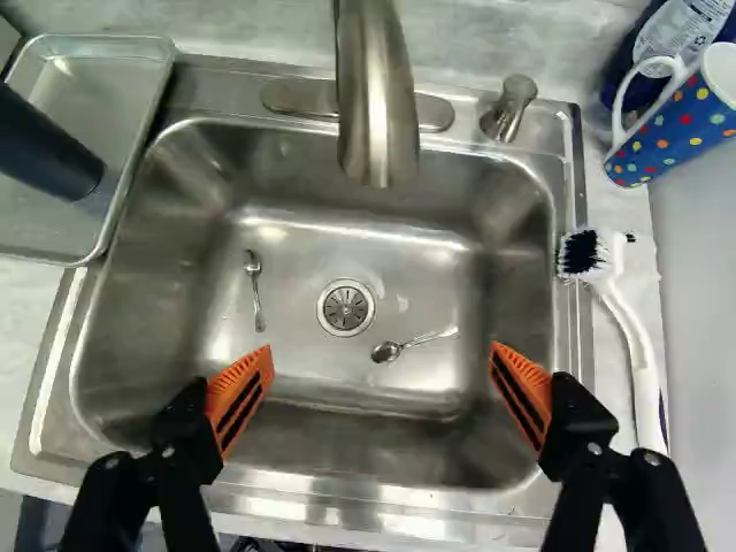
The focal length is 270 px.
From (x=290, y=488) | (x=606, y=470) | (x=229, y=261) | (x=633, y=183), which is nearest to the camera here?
(x=606, y=470)

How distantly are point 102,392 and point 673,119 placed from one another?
702mm

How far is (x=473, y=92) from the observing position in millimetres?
388

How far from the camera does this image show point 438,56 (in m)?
0.375

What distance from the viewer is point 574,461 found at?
0.100 meters

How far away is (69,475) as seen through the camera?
0.278 meters

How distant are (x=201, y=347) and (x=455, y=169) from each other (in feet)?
1.714

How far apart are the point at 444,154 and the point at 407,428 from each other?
417 mm

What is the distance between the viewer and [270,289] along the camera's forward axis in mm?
535

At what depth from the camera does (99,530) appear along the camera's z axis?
0.078 m

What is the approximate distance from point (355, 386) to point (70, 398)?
371 mm

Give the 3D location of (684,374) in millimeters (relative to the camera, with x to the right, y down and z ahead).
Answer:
(356, 102, 310)

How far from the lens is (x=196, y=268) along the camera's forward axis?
46.7cm

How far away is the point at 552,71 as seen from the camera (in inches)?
14.64

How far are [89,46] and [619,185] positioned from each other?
0.777 m

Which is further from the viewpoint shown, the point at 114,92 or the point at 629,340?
the point at 114,92

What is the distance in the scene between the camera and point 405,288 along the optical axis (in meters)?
0.546

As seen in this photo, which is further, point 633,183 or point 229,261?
point 229,261

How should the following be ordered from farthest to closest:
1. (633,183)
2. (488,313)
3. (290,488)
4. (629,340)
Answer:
(488,313), (633,183), (629,340), (290,488)

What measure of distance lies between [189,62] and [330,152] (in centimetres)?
23.3

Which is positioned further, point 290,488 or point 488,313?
point 488,313

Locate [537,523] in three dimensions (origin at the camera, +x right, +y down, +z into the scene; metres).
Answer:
(0.169, 0.252, 0.287)

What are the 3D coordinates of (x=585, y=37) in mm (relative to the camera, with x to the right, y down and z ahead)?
(256, -309, 328)
